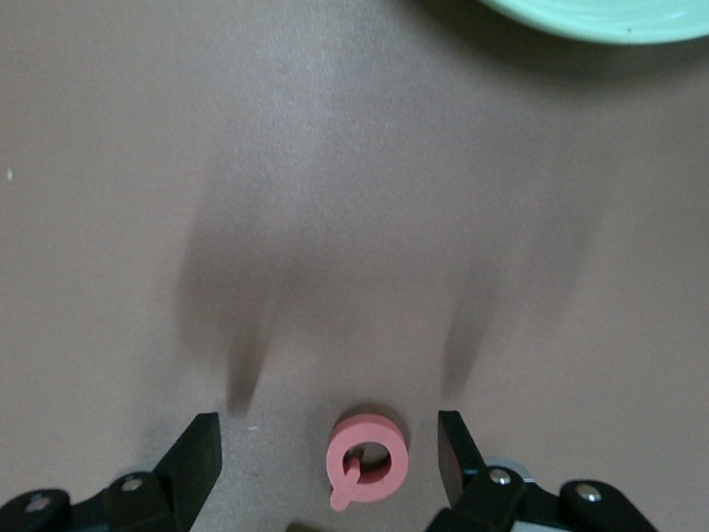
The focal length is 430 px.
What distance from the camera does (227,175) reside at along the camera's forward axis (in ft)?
0.514

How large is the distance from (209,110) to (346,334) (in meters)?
0.097

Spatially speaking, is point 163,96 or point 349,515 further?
point 349,515

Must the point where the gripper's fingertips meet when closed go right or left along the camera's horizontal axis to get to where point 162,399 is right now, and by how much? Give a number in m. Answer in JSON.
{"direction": "left", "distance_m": 0.064}

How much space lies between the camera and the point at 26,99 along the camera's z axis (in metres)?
0.149

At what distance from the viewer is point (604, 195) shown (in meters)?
0.165

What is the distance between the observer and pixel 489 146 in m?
0.161

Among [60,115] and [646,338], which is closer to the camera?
[60,115]

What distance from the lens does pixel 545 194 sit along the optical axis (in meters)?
0.164

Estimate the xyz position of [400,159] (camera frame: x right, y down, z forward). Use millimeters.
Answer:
(16, -40, 160)

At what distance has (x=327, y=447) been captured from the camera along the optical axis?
170 millimetres

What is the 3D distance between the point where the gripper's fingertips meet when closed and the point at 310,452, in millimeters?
17

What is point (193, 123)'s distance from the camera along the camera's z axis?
0.505ft

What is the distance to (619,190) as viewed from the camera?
0.543 ft

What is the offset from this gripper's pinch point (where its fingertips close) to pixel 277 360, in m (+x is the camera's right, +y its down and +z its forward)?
(-0.020, -0.024, 0.001)

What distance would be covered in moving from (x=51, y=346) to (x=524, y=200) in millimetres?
187

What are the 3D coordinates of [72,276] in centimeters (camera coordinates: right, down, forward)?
(-10.5, 0.3, 15.7)

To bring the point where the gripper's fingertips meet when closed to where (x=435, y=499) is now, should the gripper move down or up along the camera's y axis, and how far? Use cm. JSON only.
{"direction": "down", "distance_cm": 3.6}

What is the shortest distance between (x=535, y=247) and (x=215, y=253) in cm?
12.2

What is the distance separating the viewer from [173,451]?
12.4 centimetres

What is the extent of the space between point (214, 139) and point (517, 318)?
0.440 feet

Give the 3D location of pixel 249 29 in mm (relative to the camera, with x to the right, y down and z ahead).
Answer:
(-38, -85, 152)

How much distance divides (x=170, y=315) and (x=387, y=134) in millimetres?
106

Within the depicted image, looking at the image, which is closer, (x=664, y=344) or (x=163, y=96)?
(x=163, y=96)

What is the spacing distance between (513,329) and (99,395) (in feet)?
0.533
